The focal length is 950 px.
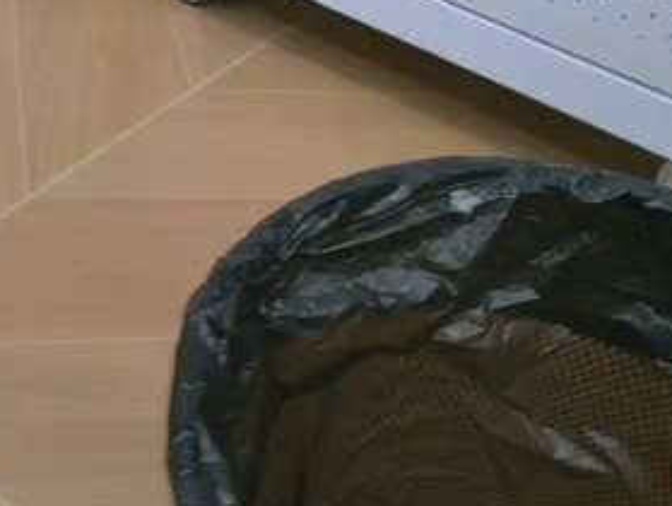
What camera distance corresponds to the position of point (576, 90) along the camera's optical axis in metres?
0.761

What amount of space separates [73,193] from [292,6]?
0.359 meters

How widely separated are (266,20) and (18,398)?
1.649 ft

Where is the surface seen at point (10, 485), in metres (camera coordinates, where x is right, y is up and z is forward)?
(-0.171, -0.122, 0.472)

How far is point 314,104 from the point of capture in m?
0.820

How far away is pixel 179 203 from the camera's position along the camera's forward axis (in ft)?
2.247

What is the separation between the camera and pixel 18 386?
524mm

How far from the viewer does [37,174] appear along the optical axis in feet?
2.211

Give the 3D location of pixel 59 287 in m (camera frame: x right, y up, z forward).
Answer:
(-0.177, -0.021, 0.593)

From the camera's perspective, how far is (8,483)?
473 mm

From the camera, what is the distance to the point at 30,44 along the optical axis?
79.9 centimetres

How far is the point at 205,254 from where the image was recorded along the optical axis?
0.652 metres

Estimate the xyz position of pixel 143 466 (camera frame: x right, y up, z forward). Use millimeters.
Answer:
(-105, -116, 503)

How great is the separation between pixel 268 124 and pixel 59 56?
0.613 feet

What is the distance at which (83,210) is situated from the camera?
65.6cm
